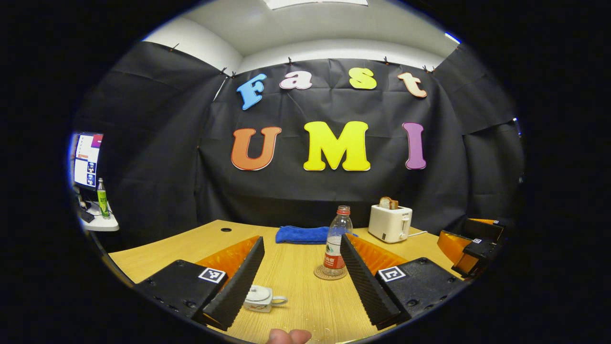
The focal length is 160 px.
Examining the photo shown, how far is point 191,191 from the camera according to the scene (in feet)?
2.532

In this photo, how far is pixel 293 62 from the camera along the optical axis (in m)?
0.916

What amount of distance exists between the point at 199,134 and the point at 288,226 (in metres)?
0.894

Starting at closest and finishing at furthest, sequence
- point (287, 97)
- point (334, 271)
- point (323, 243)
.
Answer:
point (334, 271)
point (323, 243)
point (287, 97)

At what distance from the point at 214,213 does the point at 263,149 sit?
0.554 meters

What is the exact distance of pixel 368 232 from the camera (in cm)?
62.6

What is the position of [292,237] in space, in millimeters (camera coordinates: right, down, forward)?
(-47, 280, 560)

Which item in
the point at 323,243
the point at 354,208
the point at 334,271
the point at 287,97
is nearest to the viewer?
the point at 334,271

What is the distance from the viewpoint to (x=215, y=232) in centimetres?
55.1

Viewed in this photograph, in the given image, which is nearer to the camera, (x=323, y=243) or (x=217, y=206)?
(x=323, y=243)

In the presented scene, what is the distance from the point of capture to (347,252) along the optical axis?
0.117m

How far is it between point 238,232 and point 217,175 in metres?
0.436

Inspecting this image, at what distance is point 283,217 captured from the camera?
2.465 ft

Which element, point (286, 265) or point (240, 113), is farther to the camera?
point (240, 113)

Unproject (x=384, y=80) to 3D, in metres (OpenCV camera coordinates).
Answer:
(0.545, -0.729, 0.745)

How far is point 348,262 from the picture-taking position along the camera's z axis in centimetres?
10.8

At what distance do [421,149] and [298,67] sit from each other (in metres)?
1.077

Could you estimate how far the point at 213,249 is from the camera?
0.390m

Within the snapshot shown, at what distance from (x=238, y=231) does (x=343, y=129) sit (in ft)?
2.564

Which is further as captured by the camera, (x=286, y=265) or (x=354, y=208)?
(x=354, y=208)

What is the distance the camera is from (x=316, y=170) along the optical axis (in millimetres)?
763

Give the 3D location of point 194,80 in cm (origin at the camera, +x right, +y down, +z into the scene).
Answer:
(-82.8, -81.6, 69.8)

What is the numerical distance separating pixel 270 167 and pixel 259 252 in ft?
2.329
